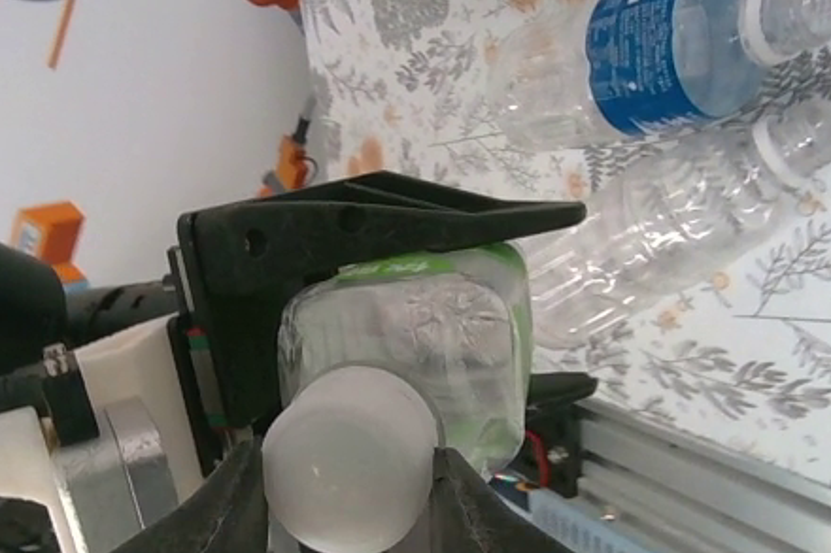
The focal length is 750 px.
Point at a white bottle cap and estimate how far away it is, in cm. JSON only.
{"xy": [348, 453], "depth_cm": 14.1}
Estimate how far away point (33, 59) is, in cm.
66.1
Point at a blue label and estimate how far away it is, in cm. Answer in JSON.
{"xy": [629, 38], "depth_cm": 29.7}
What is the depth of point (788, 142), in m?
0.285
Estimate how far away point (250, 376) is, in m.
0.209
